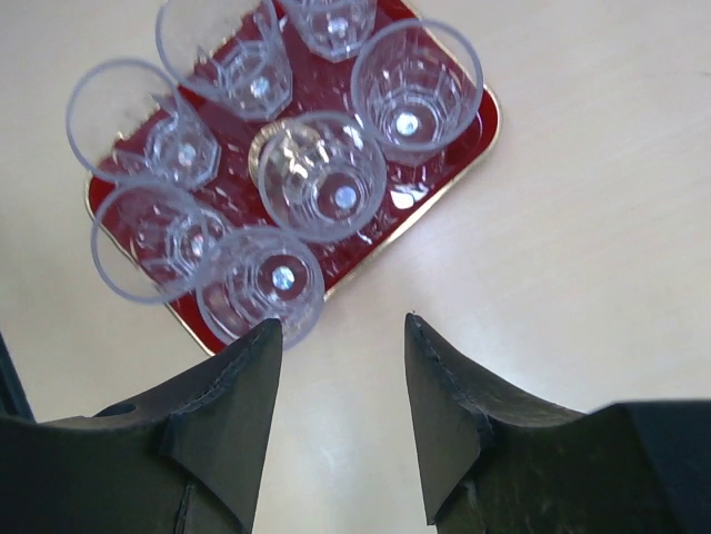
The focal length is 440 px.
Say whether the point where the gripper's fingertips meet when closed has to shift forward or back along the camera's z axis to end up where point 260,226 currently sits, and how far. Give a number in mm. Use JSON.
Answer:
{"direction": "forward", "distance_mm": 115}

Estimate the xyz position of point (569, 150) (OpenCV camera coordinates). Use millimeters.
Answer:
(135, -76, 277)

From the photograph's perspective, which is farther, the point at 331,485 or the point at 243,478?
the point at 331,485

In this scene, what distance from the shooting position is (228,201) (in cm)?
28.9

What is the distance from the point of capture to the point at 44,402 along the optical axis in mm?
307

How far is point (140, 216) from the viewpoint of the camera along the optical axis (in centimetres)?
28.5

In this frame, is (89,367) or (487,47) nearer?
(487,47)

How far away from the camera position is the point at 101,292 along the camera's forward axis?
0.303 metres

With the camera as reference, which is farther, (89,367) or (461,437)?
(89,367)

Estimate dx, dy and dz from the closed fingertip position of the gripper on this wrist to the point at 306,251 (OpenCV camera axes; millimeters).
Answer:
(-26, -30, 121)

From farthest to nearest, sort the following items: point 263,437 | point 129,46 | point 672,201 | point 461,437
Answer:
1. point 129,46
2. point 672,201
3. point 263,437
4. point 461,437

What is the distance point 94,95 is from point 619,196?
35.7 cm

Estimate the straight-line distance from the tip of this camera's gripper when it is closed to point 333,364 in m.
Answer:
0.148

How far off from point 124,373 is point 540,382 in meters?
0.279

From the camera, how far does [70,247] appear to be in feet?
1.000

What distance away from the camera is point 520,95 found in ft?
0.917

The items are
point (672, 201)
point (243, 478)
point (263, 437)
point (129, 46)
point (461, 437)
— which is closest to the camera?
point (461, 437)

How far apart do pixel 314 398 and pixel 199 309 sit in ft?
0.311

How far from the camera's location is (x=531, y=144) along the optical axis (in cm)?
27.9

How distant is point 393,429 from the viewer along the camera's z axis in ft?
0.943

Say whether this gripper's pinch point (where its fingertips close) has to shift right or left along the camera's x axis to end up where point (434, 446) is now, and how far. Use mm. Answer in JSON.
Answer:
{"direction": "right", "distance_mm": 21}

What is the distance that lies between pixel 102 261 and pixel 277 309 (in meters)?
0.133

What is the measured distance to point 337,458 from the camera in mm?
291

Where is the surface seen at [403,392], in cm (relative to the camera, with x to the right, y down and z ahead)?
(3.0, 8.0, 28.7)

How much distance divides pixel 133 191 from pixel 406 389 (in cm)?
22.0

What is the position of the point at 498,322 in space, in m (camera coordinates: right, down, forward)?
(0.090, 0.033, 0.282)

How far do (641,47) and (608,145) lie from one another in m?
0.065
